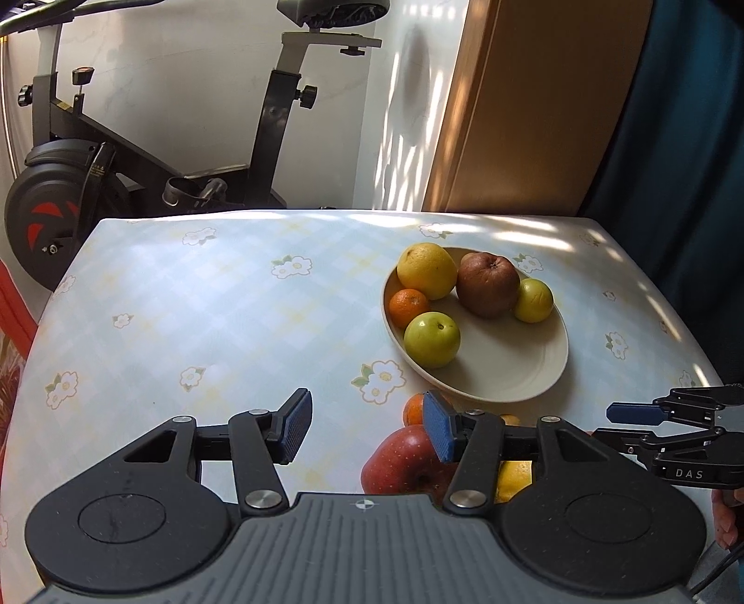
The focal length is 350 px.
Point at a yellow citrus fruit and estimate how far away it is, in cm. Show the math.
Location: (427, 269)
Edge pixels: (401, 256), (455, 283)
Size in pixels = √((455 − 401)² + (283 − 256)²) = 60 px
Physical size ≈ 5.9 cm
Depth = focal length × physical size ÷ size in pixels = 350 × 5.9 ÷ 60 = 34.4 cm
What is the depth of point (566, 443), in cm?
8.2
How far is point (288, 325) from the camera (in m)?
0.319
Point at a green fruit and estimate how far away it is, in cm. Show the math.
Location: (432, 334)
Edge pixels: (412, 359), (452, 319)
Size in pixels = √((452 − 412)² + (359 − 319)²) = 57 px
Physical size ≈ 4.7 cm
Depth = focal length × physical size ÷ size in pixels = 350 × 4.7 ÷ 57 = 28.9 cm
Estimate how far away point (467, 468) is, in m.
0.071
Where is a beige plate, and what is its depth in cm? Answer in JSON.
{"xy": [507, 359], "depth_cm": 31.7}
